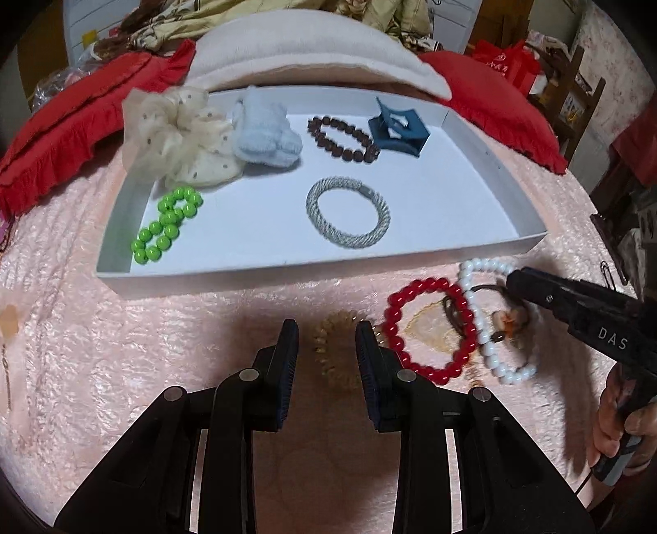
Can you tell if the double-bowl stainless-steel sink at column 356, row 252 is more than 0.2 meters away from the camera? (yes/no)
not in frame
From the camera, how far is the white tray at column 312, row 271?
around 0.130 meters
